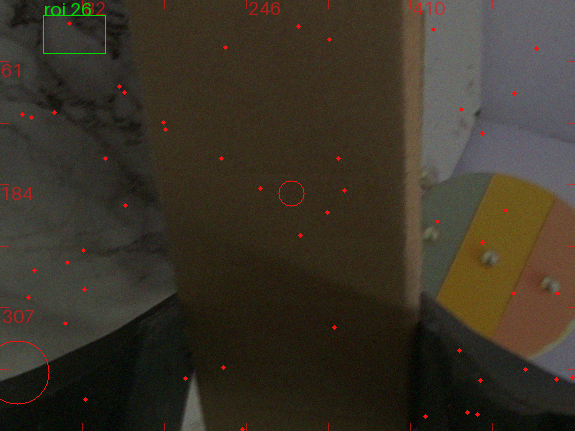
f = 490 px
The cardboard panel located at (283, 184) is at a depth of 4.5 inches.
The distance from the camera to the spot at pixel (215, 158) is 4.6 inches.
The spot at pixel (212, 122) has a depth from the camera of 4.5 inches.
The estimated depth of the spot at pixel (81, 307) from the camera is 9.8 inches.
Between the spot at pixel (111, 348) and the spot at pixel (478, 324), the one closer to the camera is the spot at pixel (111, 348).
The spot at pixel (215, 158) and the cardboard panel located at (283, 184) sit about 0.7 inches from each other.
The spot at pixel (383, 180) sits 4.2 inches from the camera.
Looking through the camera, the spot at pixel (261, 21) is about 4.1 inches away.
